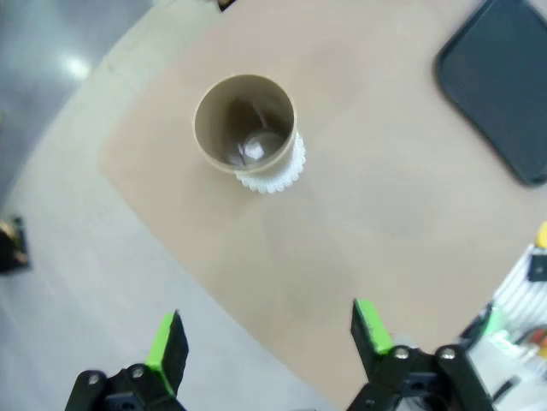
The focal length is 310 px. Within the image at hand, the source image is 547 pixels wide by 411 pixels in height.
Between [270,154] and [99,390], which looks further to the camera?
[270,154]

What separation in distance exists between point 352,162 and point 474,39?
298 mm

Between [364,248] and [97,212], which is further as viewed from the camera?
[97,212]

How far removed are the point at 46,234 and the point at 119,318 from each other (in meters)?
0.614

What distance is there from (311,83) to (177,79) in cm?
19.4

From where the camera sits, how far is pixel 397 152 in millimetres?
380

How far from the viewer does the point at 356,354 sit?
1.261 feet

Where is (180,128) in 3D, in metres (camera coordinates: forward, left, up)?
(0.410, 0.127, 0.112)

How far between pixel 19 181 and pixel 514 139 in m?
2.114

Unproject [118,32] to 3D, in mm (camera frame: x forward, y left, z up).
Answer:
(1354, 837, 957)

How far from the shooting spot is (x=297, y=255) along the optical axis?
39.4 centimetres

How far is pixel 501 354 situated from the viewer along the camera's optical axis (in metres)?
0.394

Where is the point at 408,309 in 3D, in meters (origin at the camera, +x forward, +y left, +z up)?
(0.378, -0.186, -0.137)

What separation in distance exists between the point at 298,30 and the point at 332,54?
61mm

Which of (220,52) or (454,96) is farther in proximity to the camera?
(220,52)

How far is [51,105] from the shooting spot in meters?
1.379

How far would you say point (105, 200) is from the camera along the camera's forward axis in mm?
1298

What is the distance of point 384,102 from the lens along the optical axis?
0.381 meters

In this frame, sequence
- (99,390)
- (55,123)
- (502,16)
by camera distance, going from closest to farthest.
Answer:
(99,390)
(502,16)
(55,123)

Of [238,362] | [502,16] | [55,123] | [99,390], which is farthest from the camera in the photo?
[55,123]

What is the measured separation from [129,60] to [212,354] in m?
1.461

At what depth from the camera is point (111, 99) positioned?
132.9 cm

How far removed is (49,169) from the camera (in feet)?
4.426
